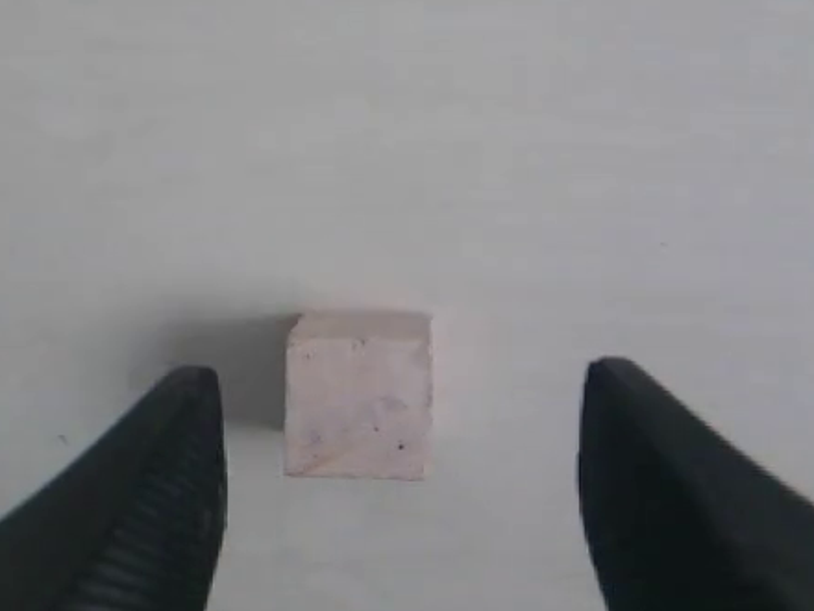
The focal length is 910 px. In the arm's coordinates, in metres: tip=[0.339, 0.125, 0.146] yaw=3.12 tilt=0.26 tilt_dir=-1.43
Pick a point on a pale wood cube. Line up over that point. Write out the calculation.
Pale wood cube: pixel (359, 365)
Spot straight below the gripper: (409, 235)
Error right in the picture ≈ -0.013 m
Error up in the picture ≈ -0.028 m
Picture right, in the arm's axes = (cos(yaw), sin(yaw)) = (cos(3.12), sin(3.12)) = (-1.000, 0.022)
Picture up, in the arm's axes = (-sin(yaw), cos(yaw)) = (-0.022, -1.000)
Move = error right × picture right + error up × picture up = -0.013 × (-1.000, 0.022) + (-0.028) × (-0.022, -1.000) = (0.014, 0.028) m
Target = tip + move = (0.339, 0.125) + (0.014, 0.028) = (0.353, 0.153) m
Length of the move = √(0.014² + 0.028²) = 0.031 m
Lined up already (within 0.02 m)? 0.031 ≥ 0.02, so no
